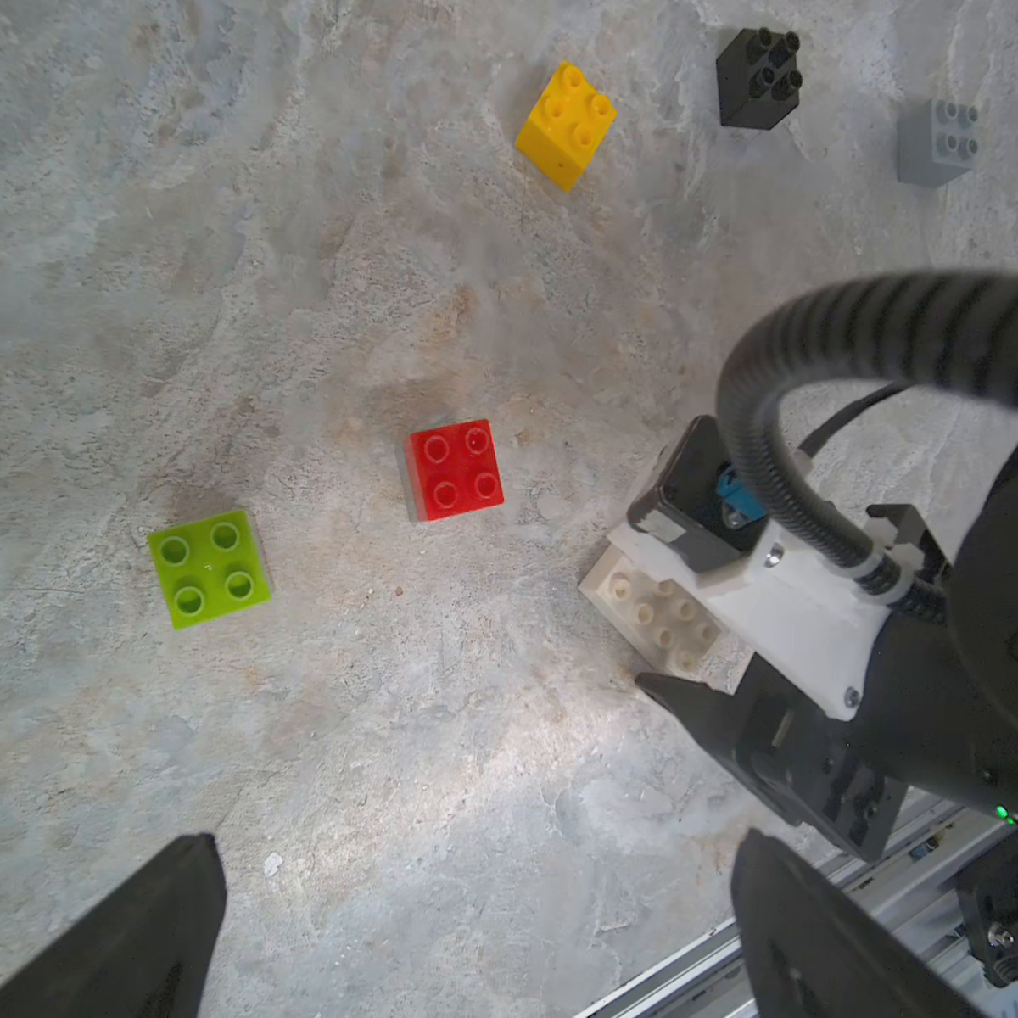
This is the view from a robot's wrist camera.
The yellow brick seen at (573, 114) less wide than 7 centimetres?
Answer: Yes
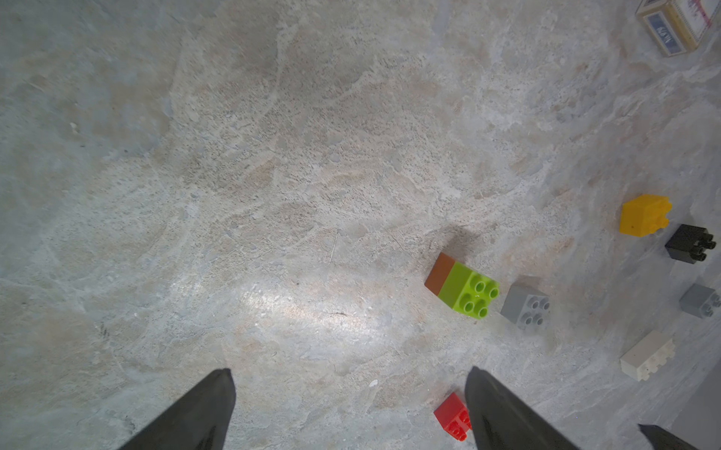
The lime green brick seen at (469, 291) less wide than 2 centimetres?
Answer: No
